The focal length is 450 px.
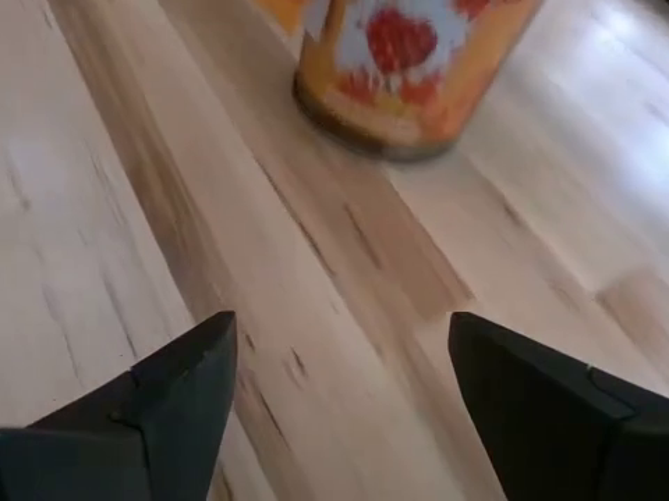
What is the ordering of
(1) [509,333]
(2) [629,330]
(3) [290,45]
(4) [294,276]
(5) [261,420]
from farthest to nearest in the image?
(3) [290,45] → (2) [629,330] → (4) [294,276] → (5) [261,420] → (1) [509,333]

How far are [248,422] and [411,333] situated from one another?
0.06m

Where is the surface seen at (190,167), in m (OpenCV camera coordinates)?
(-0.050, -0.028, 0.152)

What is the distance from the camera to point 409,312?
0.473 feet

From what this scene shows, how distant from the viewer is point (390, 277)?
0.15 m

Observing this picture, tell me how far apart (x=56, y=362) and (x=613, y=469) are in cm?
11.7

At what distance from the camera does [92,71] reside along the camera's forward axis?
165 millimetres

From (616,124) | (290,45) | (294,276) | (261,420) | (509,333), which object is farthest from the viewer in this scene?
(616,124)

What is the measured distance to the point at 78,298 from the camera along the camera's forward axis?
119mm

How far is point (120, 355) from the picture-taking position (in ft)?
0.37

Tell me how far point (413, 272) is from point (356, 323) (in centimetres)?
2.9

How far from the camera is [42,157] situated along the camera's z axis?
139 mm

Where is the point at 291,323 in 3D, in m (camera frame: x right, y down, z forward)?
(-0.013, 0.021, 0.132)

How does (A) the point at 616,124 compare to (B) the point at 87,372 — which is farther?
(A) the point at 616,124

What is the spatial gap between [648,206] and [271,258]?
0.17 metres

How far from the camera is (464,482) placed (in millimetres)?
120

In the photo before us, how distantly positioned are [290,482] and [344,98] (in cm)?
12.3

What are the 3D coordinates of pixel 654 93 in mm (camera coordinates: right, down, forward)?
(182, -89, 266)

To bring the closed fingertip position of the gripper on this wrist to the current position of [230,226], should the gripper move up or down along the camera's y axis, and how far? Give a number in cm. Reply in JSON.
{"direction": "up", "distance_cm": 2.7}

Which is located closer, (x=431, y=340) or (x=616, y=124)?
(x=431, y=340)

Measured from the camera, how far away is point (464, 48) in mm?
139

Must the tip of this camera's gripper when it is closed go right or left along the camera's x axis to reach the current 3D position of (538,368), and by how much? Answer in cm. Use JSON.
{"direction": "right", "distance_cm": 2.9}

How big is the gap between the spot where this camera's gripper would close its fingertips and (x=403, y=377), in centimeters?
3.2

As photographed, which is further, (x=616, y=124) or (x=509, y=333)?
(x=616, y=124)

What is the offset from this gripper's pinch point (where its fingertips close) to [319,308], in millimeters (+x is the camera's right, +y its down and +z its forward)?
(-9, -1, 27)

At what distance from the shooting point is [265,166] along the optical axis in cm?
16.2

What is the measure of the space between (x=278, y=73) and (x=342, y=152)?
49 millimetres
